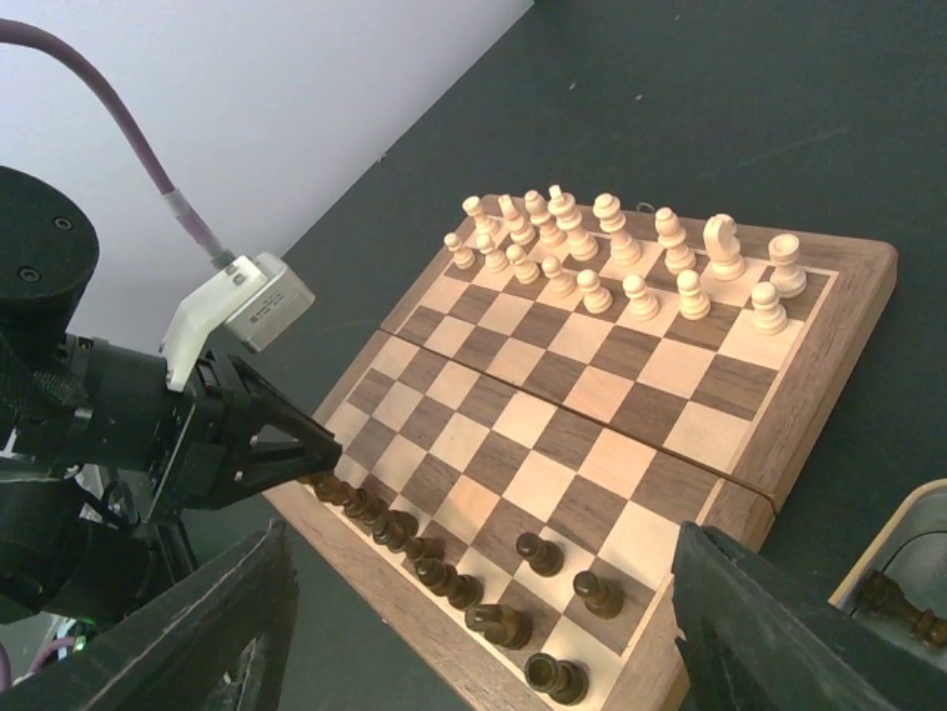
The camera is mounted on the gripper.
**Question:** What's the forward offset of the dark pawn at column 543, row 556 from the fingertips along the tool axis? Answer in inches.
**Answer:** 4.9

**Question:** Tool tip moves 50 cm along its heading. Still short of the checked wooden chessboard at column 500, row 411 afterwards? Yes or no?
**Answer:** no

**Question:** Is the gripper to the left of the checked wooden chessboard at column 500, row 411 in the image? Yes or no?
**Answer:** yes

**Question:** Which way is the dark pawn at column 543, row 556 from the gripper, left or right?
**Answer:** right

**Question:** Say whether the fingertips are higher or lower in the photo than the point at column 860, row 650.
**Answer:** higher

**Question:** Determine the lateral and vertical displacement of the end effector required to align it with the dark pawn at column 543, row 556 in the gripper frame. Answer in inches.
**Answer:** right: 1.2 and down: 4.8

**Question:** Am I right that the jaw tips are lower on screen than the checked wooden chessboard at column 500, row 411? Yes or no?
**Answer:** yes

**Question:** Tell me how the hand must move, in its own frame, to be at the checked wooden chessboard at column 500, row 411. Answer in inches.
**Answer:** right: 0.5, down: 4.1 and forward: 8.6

